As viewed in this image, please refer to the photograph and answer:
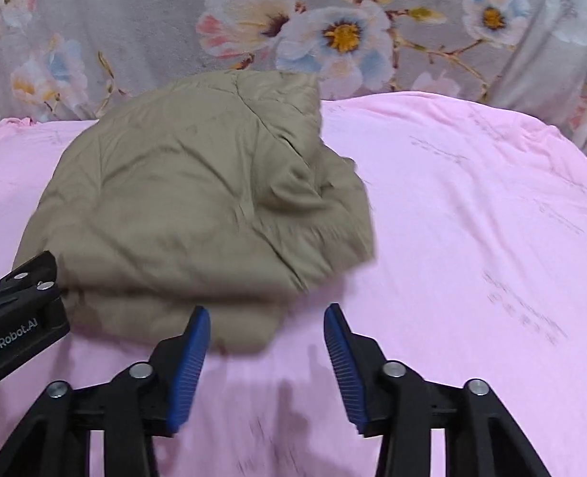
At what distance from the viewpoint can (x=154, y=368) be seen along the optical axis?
73 millimetres

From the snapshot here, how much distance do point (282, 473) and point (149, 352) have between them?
0.114 meters

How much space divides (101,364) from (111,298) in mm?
54

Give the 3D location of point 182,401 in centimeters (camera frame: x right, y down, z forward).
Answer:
(-3.0, 4.5, 6.8)

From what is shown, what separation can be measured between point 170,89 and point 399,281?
10.90 inches

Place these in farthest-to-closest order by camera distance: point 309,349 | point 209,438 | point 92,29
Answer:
point 92,29 → point 309,349 → point 209,438

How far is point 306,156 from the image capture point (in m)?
0.187

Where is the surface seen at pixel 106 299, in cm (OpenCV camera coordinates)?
(-11.2, 3.8, 15.0)

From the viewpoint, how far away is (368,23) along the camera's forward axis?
396 mm

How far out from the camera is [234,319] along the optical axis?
160mm

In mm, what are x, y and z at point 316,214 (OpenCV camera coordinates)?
(12, -12, 155)

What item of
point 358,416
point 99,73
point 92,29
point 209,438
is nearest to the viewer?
point 358,416

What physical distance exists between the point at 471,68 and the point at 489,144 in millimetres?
156

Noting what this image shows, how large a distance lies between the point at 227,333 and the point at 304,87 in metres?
0.214

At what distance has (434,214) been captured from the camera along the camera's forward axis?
0.283 m

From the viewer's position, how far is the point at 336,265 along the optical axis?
15.3 centimetres

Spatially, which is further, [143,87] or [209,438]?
[143,87]

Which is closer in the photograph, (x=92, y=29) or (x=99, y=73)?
(x=92, y=29)

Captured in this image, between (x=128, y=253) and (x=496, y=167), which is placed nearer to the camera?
(x=128, y=253)

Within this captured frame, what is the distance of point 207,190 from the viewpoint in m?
0.165

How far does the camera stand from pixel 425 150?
0.389 metres

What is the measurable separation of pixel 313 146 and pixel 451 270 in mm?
152

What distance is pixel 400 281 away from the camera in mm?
219
